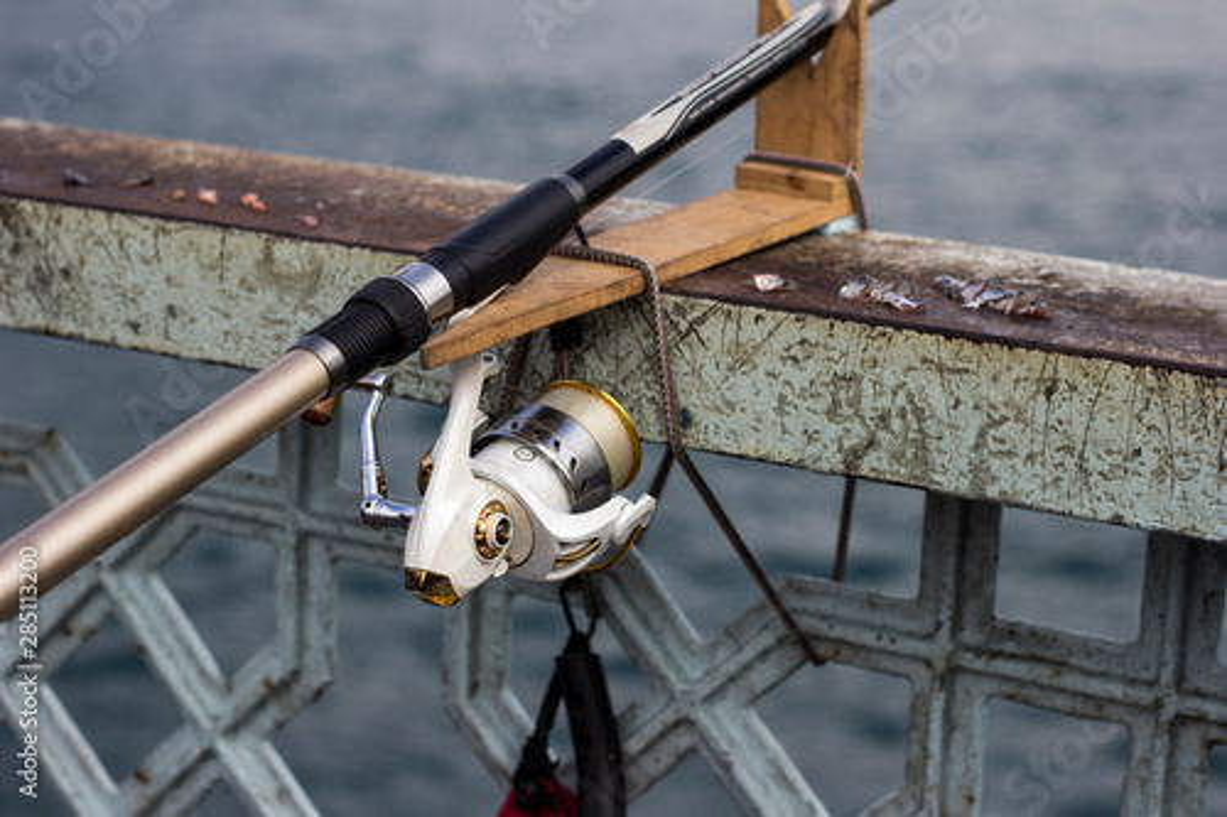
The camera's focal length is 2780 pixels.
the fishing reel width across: 0.10 m.
